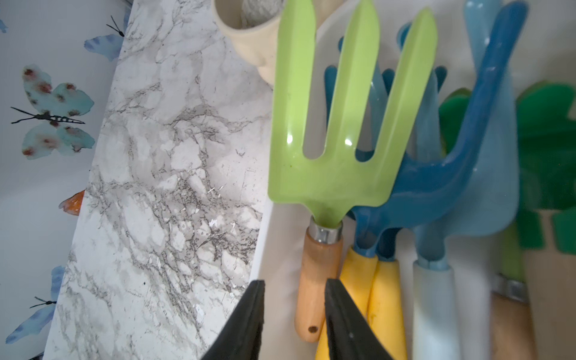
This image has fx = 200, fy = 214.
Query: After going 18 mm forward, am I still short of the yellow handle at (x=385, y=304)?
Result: Nope.
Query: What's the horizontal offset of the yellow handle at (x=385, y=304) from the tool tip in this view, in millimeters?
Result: right: 52
